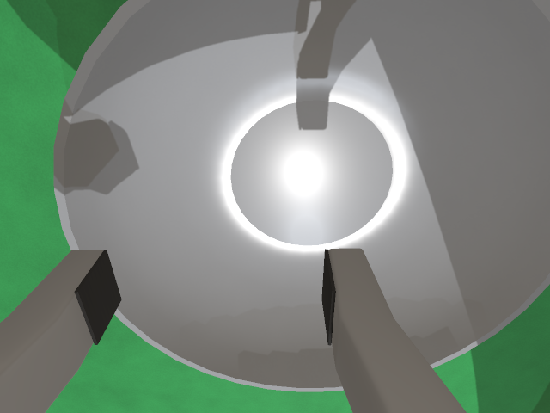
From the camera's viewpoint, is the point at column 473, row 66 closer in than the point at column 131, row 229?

Yep

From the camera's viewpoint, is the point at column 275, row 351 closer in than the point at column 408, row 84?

Nope

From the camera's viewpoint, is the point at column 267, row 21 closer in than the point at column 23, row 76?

Yep

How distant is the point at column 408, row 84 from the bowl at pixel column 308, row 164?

5.0 cm

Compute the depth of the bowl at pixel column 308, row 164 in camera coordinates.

15.8 cm

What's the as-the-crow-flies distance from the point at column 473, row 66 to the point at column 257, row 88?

7.5 cm

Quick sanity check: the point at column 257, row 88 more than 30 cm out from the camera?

Nope

